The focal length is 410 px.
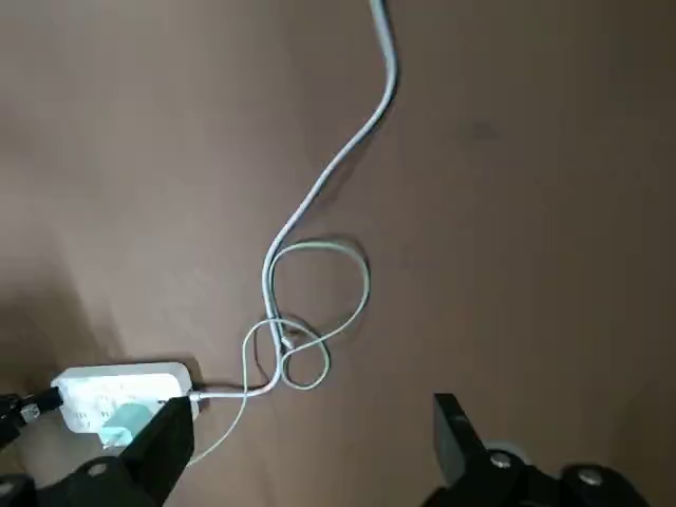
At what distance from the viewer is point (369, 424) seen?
0.53 m

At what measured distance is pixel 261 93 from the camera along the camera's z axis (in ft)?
1.37

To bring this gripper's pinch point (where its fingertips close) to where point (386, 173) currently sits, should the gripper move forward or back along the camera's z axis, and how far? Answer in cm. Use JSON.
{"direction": "forward", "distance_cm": 27.5}

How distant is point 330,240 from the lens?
1.508ft

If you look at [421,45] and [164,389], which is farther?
[164,389]

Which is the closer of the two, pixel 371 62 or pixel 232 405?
pixel 371 62

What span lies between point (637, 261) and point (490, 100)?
0.23 metres

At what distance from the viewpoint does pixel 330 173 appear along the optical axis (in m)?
0.44

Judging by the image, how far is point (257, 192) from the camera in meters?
0.45

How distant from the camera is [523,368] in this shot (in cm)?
48.3

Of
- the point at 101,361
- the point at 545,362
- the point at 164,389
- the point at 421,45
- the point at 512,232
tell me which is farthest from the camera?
the point at 101,361

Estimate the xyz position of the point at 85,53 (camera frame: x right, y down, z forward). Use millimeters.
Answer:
(-267, -212, 425)

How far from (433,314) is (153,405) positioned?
0.37 meters

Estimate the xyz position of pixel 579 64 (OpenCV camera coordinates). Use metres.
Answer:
(0.225, -0.179, 0.380)

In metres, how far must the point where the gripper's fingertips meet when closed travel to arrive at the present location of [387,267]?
0.32

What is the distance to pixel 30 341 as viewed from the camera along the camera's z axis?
0.55m

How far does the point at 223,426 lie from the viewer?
55.7cm

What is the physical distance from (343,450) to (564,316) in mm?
327

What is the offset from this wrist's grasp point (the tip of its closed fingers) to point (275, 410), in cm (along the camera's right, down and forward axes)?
(-7.6, 15.1, 38.4)

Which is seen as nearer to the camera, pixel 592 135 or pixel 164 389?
pixel 592 135

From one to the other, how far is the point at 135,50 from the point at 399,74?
0.894 ft

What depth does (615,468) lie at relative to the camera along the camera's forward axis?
0.51 m

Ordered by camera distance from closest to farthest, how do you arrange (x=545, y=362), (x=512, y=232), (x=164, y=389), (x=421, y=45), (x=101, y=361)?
(x=421, y=45), (x=512, y=232), (x=545, y=362), (x=164, y=389), (x=101, y=361)

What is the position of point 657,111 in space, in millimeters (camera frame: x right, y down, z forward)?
(302, -137, 385)

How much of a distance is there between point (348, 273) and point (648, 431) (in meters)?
0.41

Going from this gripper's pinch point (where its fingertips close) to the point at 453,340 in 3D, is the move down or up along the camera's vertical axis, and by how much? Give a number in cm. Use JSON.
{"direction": "down", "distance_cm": 4.6}

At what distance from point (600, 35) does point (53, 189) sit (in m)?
0.60
